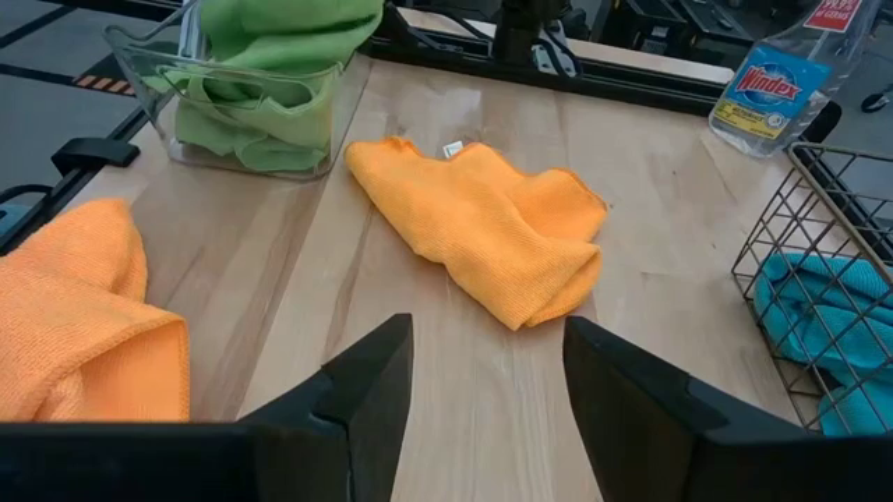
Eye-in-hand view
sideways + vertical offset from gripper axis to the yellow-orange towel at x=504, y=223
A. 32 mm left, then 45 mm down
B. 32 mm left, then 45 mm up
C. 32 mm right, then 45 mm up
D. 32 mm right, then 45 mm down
D

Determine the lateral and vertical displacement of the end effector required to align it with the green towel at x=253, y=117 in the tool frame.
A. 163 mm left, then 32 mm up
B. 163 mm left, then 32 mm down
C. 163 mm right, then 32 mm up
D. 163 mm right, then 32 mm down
A

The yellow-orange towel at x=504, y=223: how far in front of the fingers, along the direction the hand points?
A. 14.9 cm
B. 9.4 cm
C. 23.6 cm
C

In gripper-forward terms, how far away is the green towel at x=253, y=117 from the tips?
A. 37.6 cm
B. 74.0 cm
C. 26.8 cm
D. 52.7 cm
C

